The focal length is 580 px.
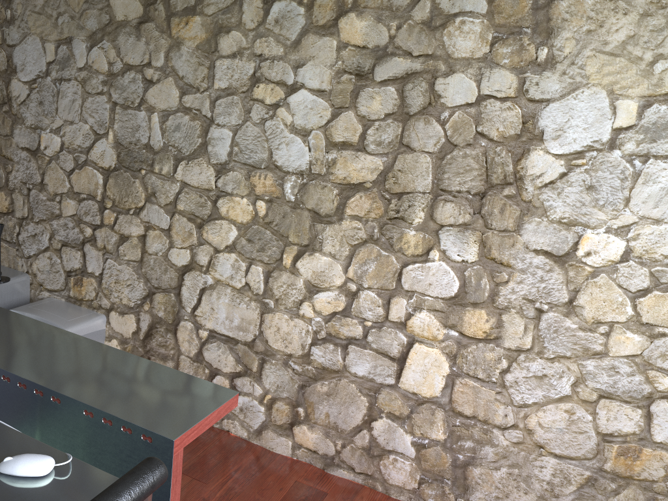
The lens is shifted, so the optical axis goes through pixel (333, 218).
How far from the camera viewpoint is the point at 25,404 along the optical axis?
1.52 meters

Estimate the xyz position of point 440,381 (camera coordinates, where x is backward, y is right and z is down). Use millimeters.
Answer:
(-2186, 401, 617)

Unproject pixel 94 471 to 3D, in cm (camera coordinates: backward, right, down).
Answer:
(-119, -49, 52)

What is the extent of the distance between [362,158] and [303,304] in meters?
0.66

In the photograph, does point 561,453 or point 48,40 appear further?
point 48,40

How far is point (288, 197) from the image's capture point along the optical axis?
235 cm

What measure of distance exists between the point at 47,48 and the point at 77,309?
1.27 m

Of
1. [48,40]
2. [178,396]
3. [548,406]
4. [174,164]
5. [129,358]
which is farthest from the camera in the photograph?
[48,40]

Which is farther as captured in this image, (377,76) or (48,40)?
(48,40)

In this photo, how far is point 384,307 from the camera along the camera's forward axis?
7.33ft

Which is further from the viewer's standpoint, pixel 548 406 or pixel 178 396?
pixel 548 406

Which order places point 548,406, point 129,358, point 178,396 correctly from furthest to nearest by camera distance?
point 548,406 > point 129,358 > point 178,396

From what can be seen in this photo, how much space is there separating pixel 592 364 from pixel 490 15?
1217 mm

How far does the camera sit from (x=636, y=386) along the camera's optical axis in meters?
1.90

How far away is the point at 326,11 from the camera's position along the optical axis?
2.16m

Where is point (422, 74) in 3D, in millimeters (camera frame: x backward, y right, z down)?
(-2050, 314, -509)

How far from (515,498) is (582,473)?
0.26 meters

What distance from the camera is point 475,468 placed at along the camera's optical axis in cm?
216

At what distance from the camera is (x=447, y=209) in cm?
207

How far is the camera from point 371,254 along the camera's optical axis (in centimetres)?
221

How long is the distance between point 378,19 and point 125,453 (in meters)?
1.60

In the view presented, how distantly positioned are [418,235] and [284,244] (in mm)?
572

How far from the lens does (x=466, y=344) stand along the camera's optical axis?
6.96 ft
